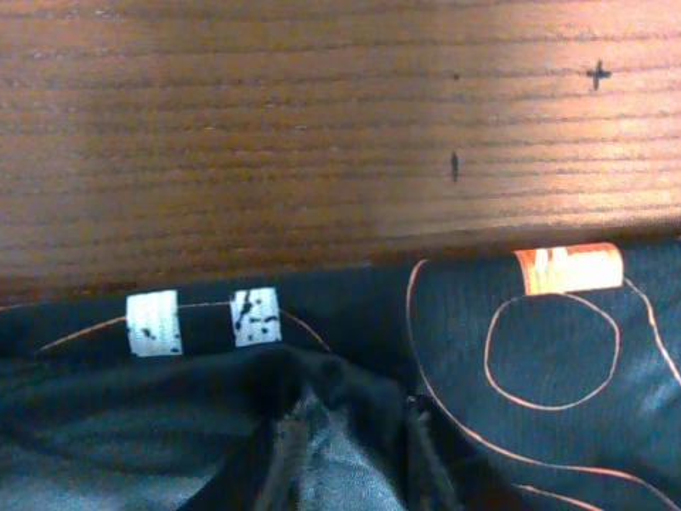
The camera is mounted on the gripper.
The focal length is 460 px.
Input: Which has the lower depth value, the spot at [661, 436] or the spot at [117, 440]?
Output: The spot at [117, 440].
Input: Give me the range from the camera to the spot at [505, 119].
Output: 9.9 cm.
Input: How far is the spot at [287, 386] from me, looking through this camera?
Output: 9.3 cm.
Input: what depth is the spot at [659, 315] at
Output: 10.9 cm.
